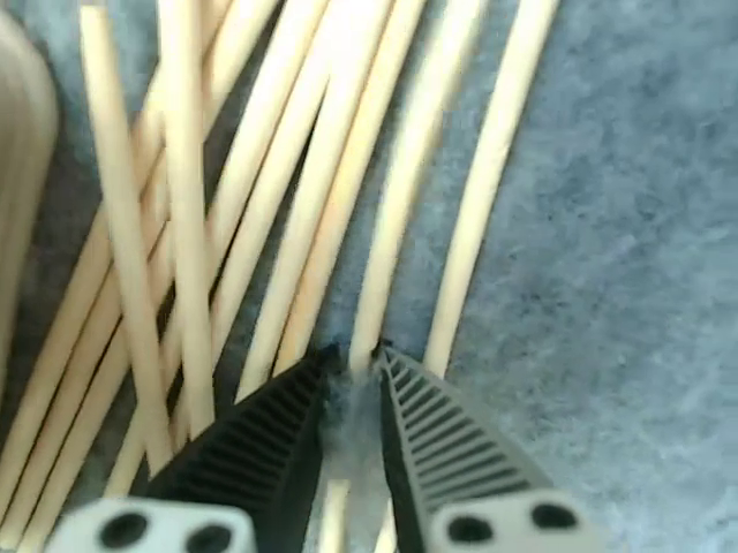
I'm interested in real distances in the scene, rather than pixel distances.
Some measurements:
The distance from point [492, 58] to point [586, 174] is 2.9 centimeters.
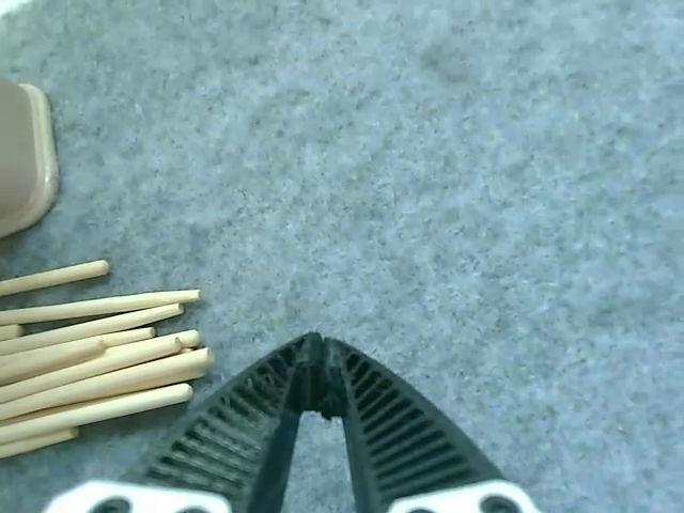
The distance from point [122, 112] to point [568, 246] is 18.2 centimeters.
